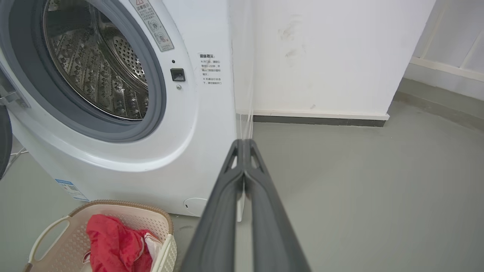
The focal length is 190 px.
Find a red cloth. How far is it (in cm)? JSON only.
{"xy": [118, 246], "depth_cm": 44.2}
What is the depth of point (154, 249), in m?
0.498
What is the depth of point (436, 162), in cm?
74.3
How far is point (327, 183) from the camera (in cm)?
70.4
